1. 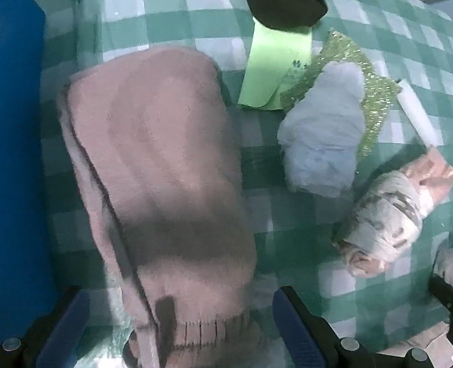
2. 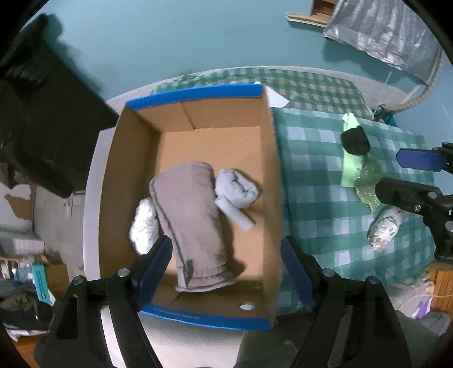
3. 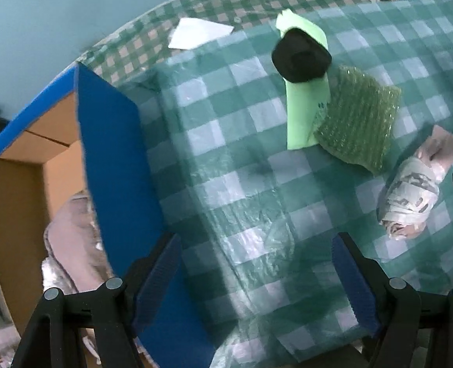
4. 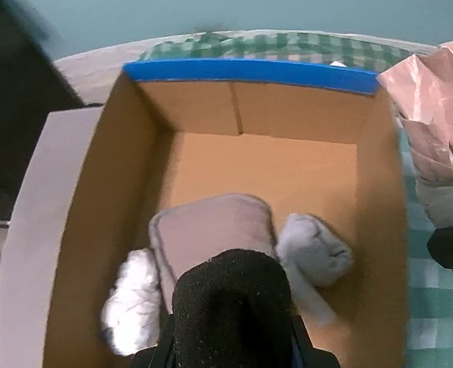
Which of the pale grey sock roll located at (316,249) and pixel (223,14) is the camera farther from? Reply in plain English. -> Of the pale grey sock roll located at (316,249) and pixel (223,14), the one farther from the camera is pixel (223,14).
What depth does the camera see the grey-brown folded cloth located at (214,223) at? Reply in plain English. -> Seen from the camera, the grey-brown folded cloth located at (214,223) lies at a depth of 27.2cm.
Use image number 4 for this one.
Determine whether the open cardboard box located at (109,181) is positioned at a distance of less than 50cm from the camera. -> yes
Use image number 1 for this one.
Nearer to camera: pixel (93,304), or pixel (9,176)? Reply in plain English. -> Of pixel (93,304) and pixel (9,176), nearest the camera position is pixel (9,176).
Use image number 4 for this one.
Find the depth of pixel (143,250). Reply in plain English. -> The distance between the lens and pixel (143,250) is 26.9cm.
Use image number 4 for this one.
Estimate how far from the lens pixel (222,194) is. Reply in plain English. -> The estimated depth of pixel (222,194) from the camera is 31.2cm.
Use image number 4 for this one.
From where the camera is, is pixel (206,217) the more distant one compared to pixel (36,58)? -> no
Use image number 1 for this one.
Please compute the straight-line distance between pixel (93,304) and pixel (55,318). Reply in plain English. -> A string stretched from pixel (93,304) to pixel (55,318) would measure 10.5cm.
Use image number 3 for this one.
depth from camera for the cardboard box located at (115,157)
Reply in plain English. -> The camera sees the cardboard box located at (115,157) at a depth of 18.9cm.
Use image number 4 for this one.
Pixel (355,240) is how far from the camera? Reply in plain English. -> Seen from the camera, pixel (355,240) lies at a depth of 27.4cm.
